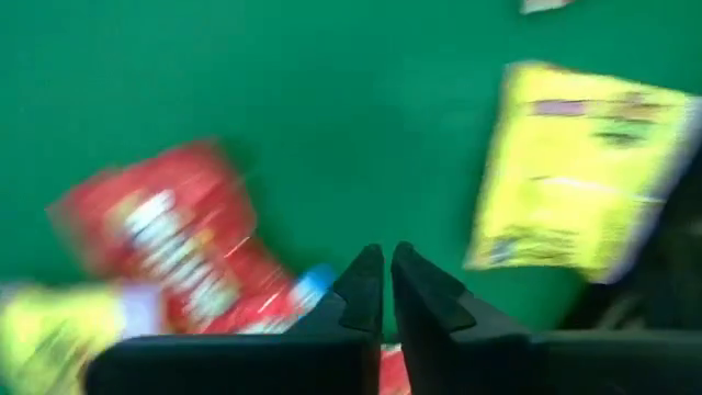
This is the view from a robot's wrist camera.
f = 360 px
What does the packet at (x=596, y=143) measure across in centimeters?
7.8
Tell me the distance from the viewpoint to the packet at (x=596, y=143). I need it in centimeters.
13.9
